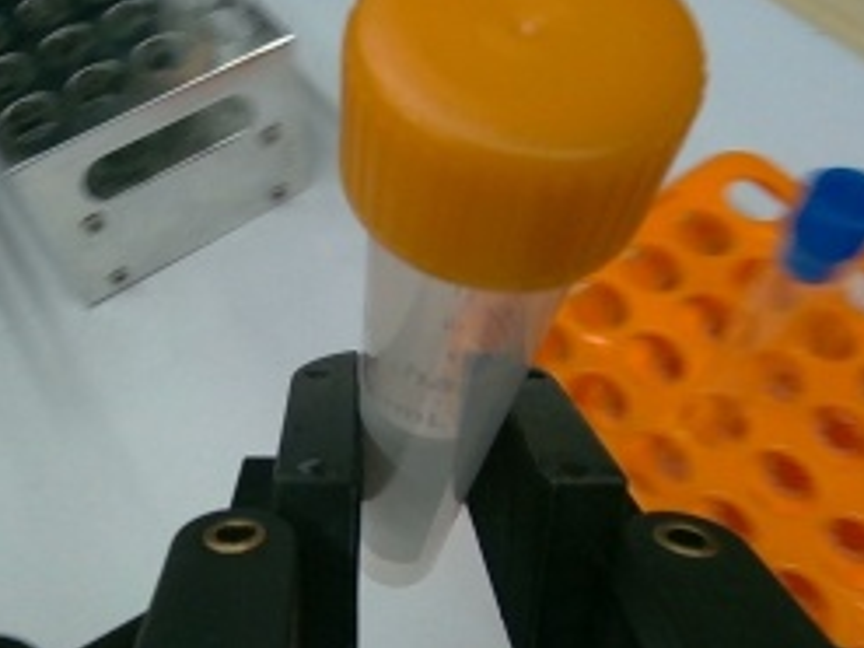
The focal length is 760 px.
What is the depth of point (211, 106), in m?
0.27
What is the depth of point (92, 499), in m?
0.26
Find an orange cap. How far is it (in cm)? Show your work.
Location: (522, 40)
Edges: (344, 113), (694, 113)
Span in pixels = 694 - 344 = 350 px
Physical span ~ 2.0 cm
Distance from the camera = focal length * physical span / span in pixels = 760 * 2.0 / 350 = 4.3 cm
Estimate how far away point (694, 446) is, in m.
0.20
